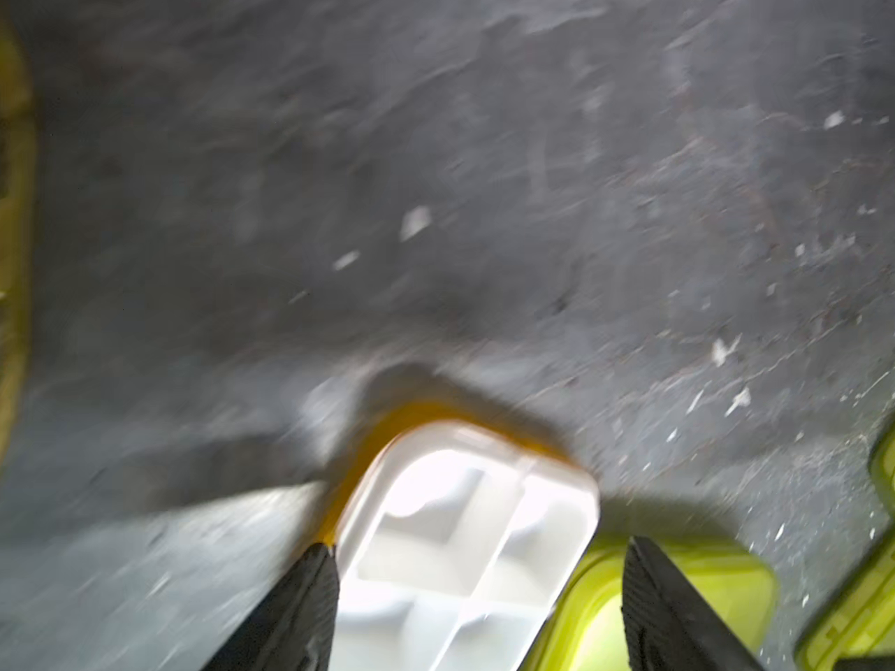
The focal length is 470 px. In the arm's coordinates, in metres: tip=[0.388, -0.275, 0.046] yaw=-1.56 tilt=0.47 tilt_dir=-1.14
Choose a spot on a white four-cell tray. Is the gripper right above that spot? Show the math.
White four-cell tray: pixel (469, 520)
Where the gripper would land: (448, 517)
Offset right in the picture ≈ 0.005 m
Offset up in the picture ≈ -0.001 m
Picture right, in the arm's axes = (cos(yaw), sin(yaw)) = (cos(-1.56), sin(-1.56)) = (0.011, -1.000)
Picture up, in the arm's axes = (-sin(yaw), cos(yaw)) = (1.000, 0.011)
Move = offset right × picture right + offset up × picture up = 0.005 × (0.011, -1.000) + (-0.001) × (1.000, 0.011) = (-0.001, -0.005) m
New position = tip + move = (0.388, -0.275) + (-0.001, -0.005) = (0.387, -0.280) m
Distance to move = √((-0.001)² + (-0.005)²) = 0.005 m
Lined up (within 0.02 m)? 0.005 < 0.02, so yes
